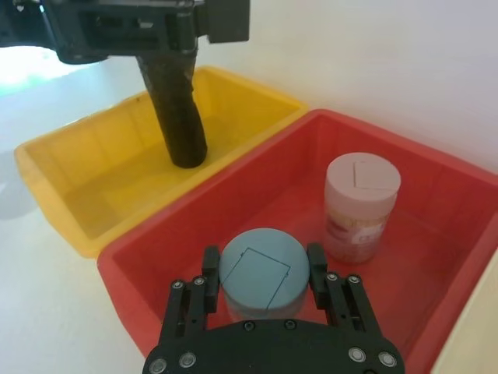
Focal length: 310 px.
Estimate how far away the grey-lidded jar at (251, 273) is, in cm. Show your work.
Actual size ≈ 4.7 cm
Edges: (219, 273), (309, 273)
Apparent size = 309 - 219 = 90 px
Distance = focal length × actual size / apparent size = 310 × 4.7 / 90 = 16.2 cm
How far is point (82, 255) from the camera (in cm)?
20.6
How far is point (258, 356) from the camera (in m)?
0.099
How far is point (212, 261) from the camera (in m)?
0.161
